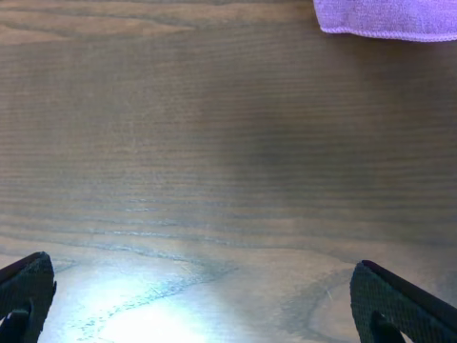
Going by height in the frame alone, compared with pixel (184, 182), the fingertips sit lower.
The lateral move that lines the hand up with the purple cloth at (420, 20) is 14.7 centimetres right.
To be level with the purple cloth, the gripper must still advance 15.9 centimetres.
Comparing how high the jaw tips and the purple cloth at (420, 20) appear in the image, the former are lower.
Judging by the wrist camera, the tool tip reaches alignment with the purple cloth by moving up.
